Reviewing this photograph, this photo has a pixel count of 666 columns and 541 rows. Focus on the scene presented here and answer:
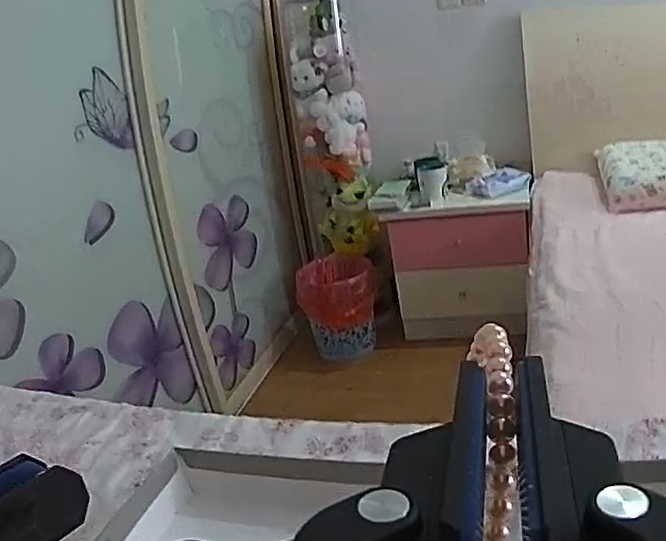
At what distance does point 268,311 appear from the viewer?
2166 millimetres

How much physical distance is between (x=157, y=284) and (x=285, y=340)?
2.379 ft

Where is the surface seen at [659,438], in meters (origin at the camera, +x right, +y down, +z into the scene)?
(0.193, 0.108, 0.346)

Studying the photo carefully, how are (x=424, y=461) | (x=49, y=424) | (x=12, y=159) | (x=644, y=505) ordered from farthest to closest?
1. (x=12, y=159)
2. (x=49, y=424)
3. (x=424, y=461)
4. (x=644, y=505)

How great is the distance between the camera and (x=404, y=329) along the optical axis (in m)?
2.200

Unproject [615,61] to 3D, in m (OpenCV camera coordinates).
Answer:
(0.900, -0.684, 1.856)

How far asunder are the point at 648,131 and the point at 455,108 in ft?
2.212

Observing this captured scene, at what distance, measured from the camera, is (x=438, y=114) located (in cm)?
218.3

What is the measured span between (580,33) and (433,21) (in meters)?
0.512

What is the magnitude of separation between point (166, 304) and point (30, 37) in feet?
2.503

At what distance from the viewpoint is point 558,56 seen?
191.5cm

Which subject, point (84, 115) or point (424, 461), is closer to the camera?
point (424, 461)

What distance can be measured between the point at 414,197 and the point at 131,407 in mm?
1619

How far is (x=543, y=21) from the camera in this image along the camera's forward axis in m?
1.898

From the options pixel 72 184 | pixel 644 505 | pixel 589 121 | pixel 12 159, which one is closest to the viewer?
pixel 644 505

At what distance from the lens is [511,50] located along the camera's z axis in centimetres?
202.2

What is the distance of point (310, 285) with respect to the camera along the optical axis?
6.703 ft

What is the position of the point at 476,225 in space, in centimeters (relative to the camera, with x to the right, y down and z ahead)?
(43.5, -13.7, 190.7)

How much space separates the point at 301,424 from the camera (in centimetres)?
45.4

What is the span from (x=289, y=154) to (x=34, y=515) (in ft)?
7.406

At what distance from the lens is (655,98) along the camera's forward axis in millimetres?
1848

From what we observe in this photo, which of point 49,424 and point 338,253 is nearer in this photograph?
point 49,424

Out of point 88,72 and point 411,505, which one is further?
point 88,72
